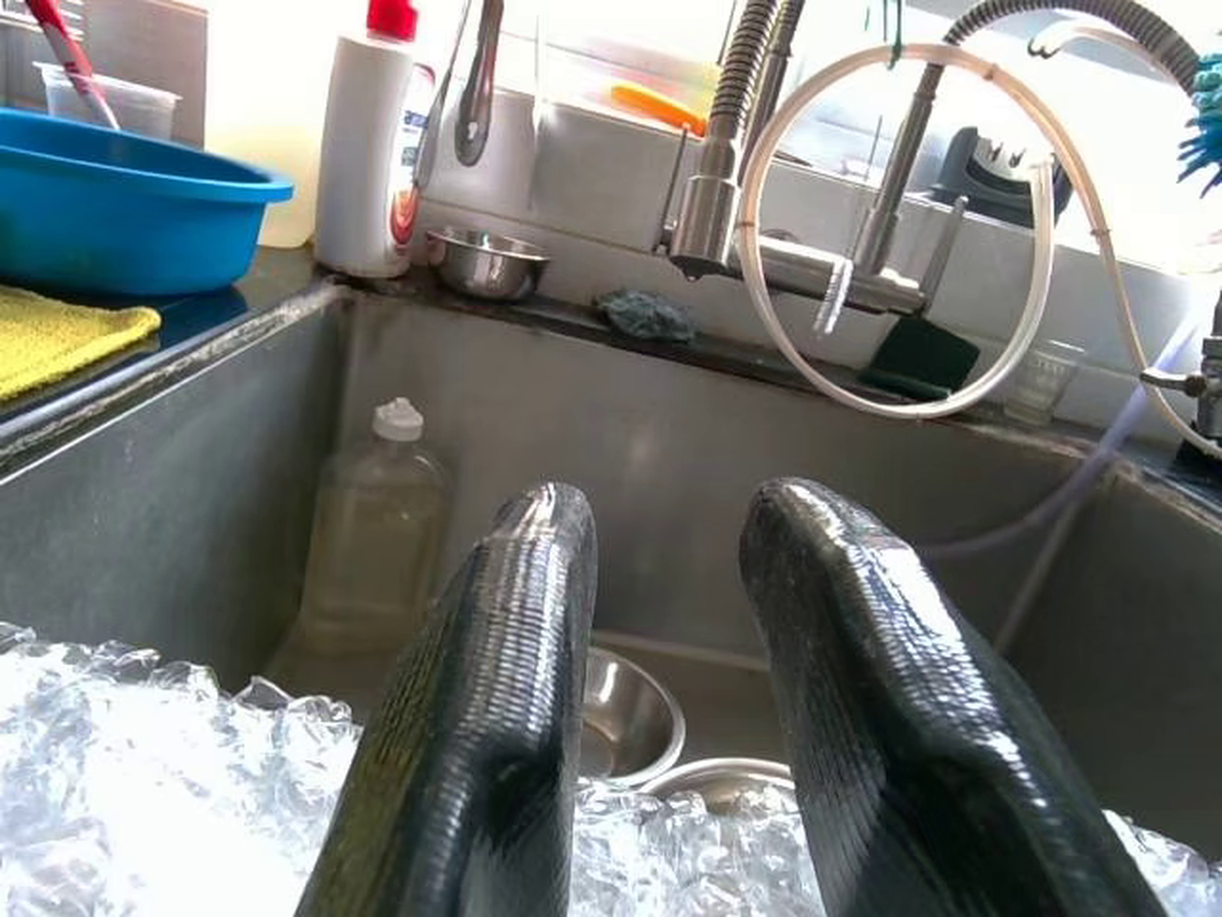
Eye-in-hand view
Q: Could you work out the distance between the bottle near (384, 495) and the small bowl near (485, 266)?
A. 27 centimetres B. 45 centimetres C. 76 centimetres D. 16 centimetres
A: D.
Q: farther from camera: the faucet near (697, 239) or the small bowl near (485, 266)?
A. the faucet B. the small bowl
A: B.
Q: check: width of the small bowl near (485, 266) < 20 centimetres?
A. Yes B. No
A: A.
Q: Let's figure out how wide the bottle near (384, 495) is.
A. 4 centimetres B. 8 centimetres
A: B.
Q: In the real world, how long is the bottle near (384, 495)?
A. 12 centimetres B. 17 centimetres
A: B.
